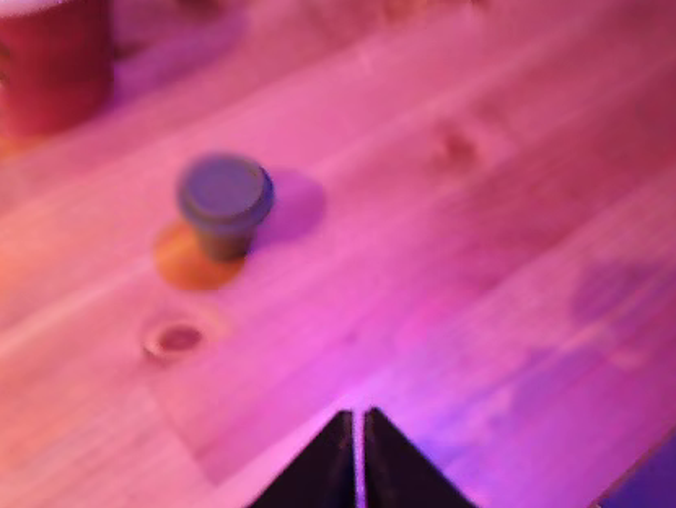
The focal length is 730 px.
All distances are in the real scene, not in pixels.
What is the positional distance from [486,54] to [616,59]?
0.071 m

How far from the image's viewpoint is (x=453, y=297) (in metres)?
0.306

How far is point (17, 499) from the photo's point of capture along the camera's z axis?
24.4cm

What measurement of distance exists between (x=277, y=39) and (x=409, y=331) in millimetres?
161

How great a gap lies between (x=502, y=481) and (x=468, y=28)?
0.230 metres

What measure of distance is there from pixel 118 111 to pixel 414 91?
0.139m

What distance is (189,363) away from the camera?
0.276 metres

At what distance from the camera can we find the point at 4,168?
11.95 inches

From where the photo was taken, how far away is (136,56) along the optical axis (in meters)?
0.343

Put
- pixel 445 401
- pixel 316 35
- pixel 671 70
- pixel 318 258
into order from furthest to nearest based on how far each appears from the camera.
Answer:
pixel 671 70
pixel 316 35
pixel 318 258
pixel 445 401

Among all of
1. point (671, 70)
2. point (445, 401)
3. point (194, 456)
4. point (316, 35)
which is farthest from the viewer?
point (671, 70)

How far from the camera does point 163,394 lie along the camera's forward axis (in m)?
0.269

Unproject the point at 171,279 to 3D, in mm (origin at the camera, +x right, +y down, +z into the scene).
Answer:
(-66, 10, 291)

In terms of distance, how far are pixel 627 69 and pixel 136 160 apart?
253 millimetres

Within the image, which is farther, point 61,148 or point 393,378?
point 61,148

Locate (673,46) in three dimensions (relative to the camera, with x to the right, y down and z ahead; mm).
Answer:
(179, -111, 400)

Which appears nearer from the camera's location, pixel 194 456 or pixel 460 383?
pixel 194 456

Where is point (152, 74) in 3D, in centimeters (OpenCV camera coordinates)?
(-8.5, -8.3, 33.9)

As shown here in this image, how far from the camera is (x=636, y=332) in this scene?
31.1 cm

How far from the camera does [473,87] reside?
36.5 centimetres

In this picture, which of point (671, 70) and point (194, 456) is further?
point (671, 70)

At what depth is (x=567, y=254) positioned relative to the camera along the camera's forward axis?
325 mm

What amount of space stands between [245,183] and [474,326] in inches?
4.36
